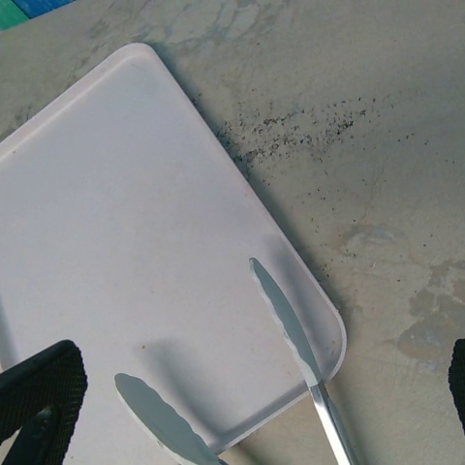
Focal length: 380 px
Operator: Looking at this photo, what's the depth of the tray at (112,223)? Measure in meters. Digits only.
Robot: 0.350
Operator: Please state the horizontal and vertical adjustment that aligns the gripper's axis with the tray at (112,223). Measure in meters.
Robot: left by 0.142, down by 0.084
